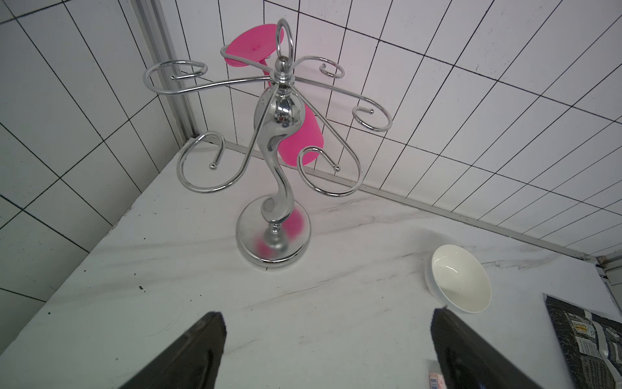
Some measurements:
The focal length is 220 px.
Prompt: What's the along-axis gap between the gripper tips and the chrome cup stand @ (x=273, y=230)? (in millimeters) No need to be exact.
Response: 284 mm

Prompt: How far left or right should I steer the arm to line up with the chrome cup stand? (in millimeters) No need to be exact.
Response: left: 90 mm

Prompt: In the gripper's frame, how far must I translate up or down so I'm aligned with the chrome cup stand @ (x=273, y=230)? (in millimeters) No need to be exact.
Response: down: 158 mm

